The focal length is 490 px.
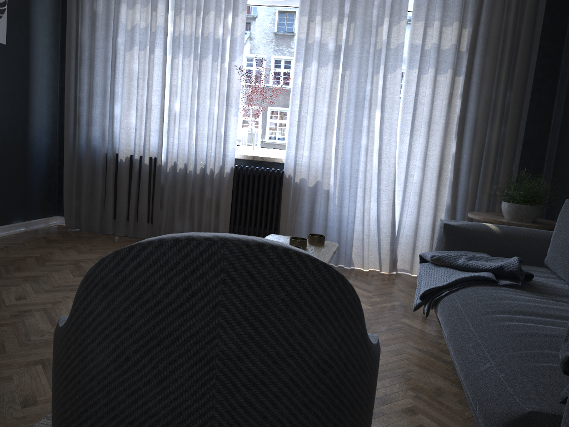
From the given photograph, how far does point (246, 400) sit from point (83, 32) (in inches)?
175

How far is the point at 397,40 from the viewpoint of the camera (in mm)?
3801

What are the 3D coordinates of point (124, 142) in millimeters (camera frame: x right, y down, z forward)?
(-1412, -696, 4353)

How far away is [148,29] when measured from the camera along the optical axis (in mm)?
4238

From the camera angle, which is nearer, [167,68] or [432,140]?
[432,140]

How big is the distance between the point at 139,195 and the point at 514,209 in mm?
3060

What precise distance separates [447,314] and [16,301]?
2.17 metres

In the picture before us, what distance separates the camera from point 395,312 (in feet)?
9.89

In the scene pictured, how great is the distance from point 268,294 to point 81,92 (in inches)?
171

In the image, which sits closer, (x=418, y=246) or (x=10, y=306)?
(x=10, y=306)

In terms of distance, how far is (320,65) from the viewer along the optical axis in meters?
3.92

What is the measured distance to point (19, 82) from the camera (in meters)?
4.10

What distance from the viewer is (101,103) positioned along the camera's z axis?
14.2 feet

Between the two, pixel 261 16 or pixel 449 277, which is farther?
pixel 261 16

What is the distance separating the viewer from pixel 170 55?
4174 millimetres

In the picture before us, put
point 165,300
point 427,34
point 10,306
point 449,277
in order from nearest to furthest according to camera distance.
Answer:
point 165,300 < point 449,277 < point 10,306 < point 427,34

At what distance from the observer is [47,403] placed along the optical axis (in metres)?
1.68

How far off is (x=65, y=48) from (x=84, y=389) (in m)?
4.54

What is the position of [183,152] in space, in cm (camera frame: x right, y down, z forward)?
(-87, -59, 426)

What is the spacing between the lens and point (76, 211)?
15.0 feet

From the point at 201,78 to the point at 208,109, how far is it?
0.26 meters

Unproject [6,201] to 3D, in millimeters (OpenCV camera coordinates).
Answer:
(-2320, -166, 4119)

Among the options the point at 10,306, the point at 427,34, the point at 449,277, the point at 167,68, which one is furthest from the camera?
the point at 167,68
